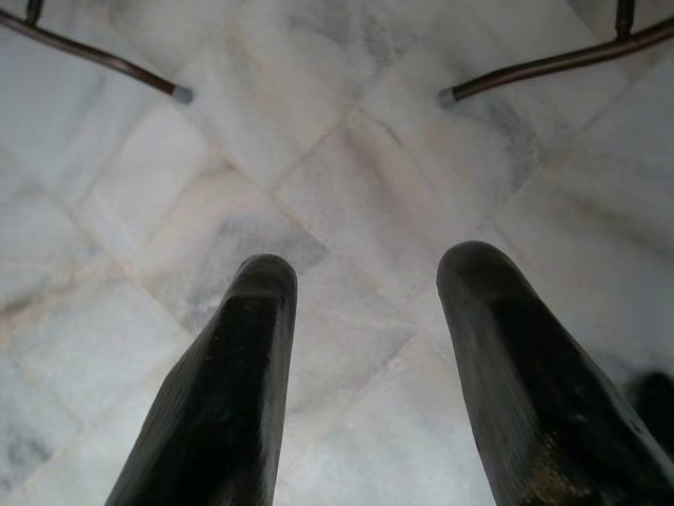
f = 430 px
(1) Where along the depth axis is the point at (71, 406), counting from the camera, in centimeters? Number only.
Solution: 68.0
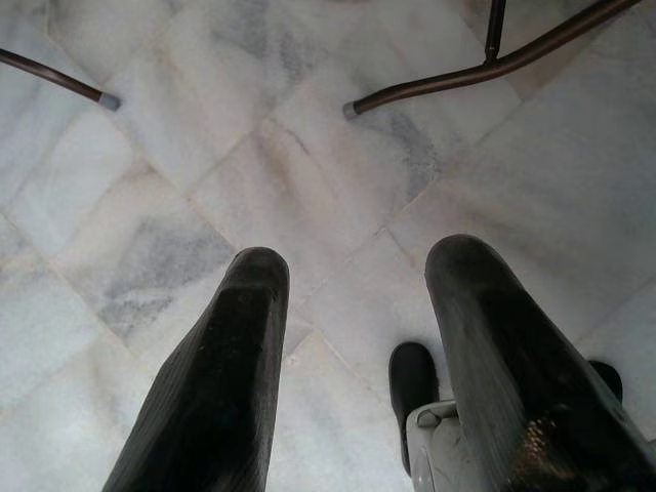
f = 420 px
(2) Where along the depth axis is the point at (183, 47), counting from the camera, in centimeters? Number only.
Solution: 74.2
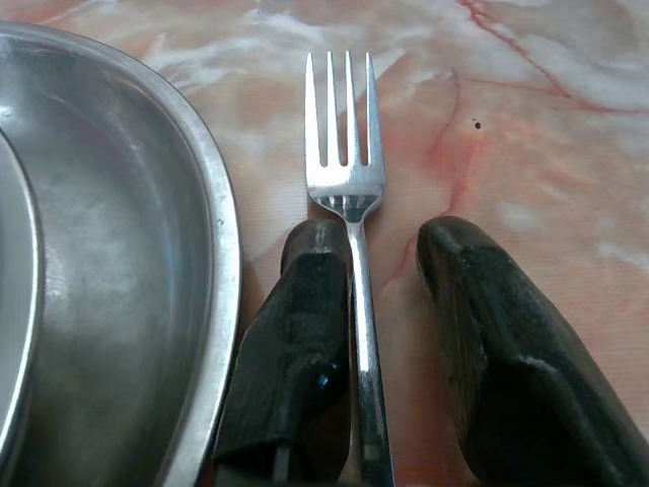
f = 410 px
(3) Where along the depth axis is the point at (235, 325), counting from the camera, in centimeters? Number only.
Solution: 7.2
